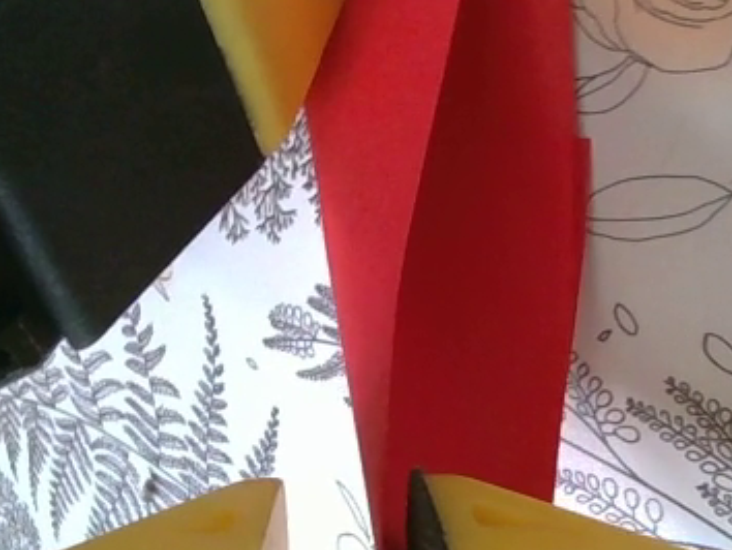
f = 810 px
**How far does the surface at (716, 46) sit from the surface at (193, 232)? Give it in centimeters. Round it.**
7

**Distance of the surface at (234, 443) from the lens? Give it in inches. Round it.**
7

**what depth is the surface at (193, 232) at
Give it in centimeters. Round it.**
11

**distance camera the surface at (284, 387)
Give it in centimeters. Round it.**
16

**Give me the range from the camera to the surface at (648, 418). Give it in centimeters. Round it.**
11

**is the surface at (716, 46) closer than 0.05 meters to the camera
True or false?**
False

